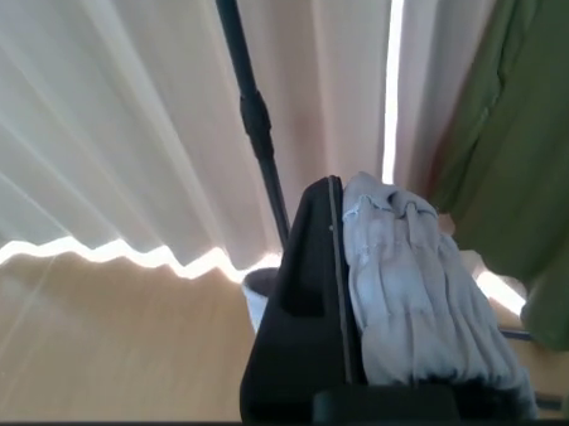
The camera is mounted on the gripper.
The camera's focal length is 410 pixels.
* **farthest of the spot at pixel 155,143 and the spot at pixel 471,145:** the spot at pixel 155,143
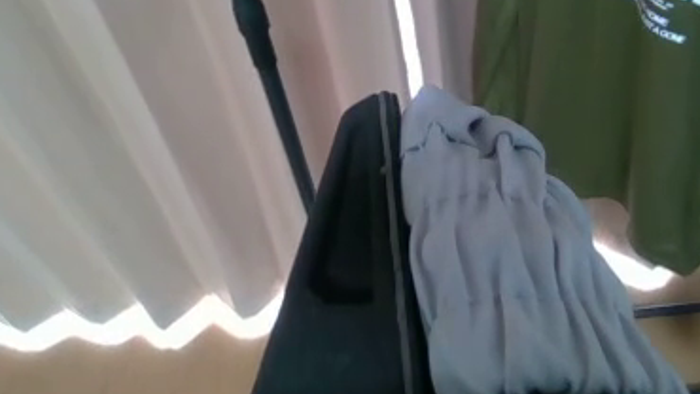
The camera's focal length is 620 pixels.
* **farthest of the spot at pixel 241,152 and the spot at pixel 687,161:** the spot at pixel 241,152
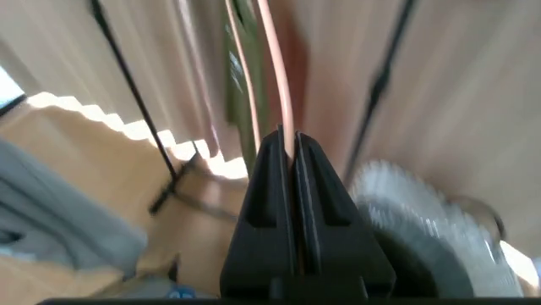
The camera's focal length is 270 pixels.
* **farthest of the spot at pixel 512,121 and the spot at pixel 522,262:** the spot at pixel 522,262
